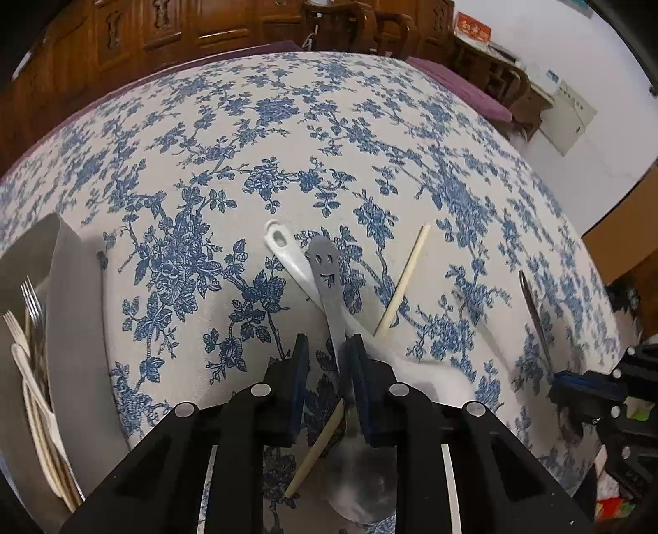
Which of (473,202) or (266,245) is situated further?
(473,202)

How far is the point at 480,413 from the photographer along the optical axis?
6.2 centimetres

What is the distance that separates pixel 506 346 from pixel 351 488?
0.14 metres

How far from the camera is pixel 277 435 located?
0.07 m

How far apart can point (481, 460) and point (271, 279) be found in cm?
13.2

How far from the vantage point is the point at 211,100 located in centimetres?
23.0

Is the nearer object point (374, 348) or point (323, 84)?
point (374, 348)

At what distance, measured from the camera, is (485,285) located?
0.537 feet

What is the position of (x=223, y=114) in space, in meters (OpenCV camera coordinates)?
(-0.114, -0.180, 0.215)

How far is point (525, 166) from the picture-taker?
0.903 ft

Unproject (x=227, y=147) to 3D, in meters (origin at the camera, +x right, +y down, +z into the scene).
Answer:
(-0.090, -0.118, 0.190)

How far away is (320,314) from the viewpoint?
0.14 meters

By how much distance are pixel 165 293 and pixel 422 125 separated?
1.038ft

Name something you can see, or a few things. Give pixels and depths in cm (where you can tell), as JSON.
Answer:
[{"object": "wooden chopstick", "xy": [405, 276], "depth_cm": 15.7}, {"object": "white plastic spoon", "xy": [288, 251], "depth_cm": 15.3}, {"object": "metal utensil holder", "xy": [66, 329]}]

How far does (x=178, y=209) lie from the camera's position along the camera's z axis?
0.513 ft

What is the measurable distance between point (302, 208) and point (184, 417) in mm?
145

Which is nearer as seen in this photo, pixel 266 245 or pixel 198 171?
pixel 266 245

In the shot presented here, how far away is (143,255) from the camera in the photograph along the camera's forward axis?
0.452 feet
